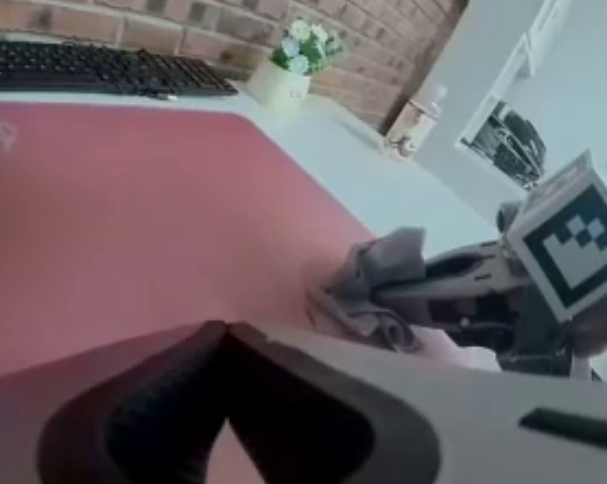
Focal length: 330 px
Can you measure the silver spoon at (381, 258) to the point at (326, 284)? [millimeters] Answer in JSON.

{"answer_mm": null}

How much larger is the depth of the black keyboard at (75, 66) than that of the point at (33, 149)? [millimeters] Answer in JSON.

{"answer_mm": 90}

